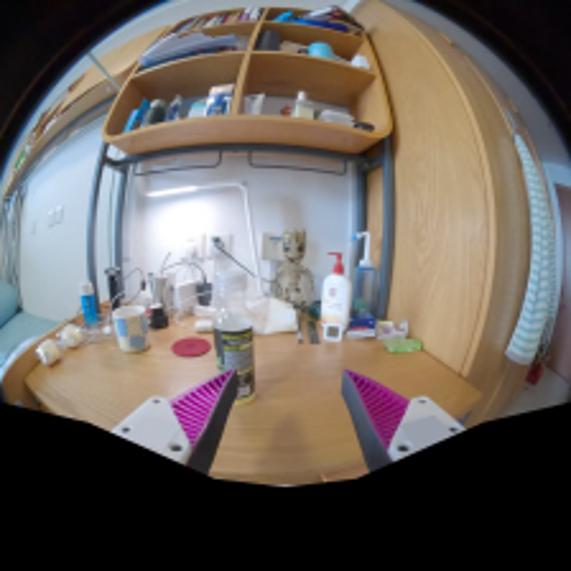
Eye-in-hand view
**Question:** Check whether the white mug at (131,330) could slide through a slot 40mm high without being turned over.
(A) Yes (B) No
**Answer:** (B) No

